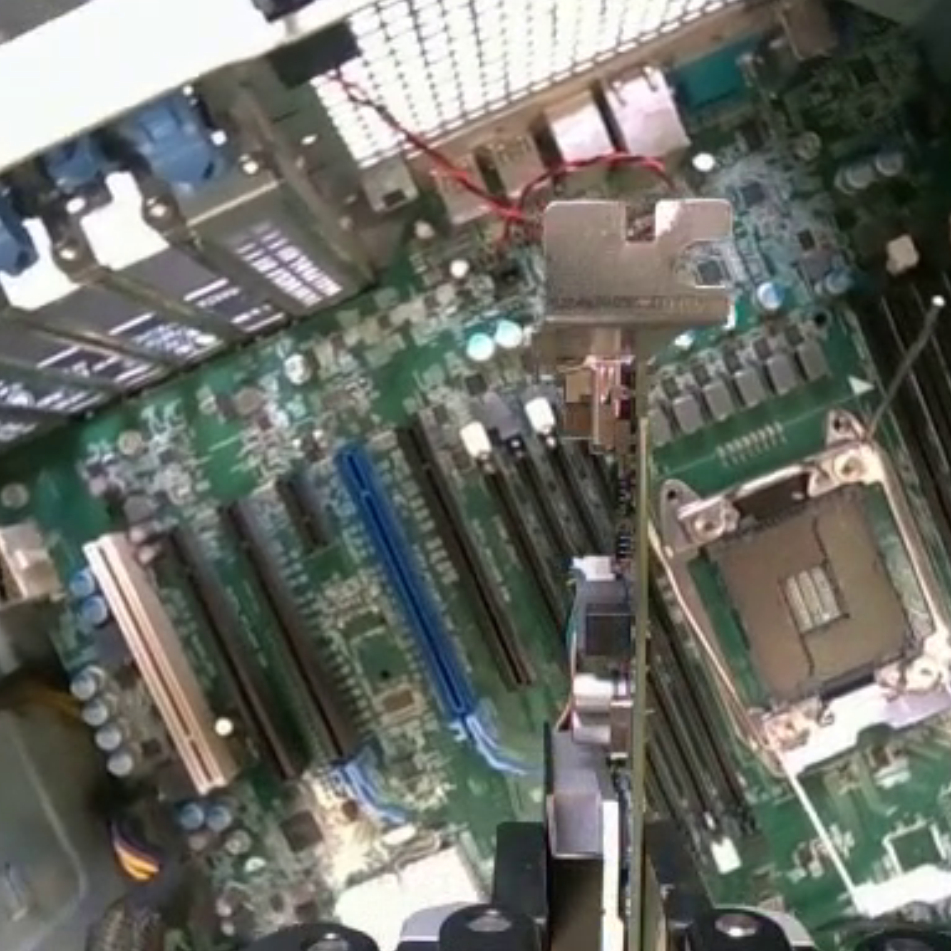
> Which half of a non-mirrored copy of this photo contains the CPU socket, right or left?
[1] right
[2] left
1
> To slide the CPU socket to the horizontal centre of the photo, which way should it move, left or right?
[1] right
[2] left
2
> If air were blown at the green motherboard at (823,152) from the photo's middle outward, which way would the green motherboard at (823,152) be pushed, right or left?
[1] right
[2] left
1
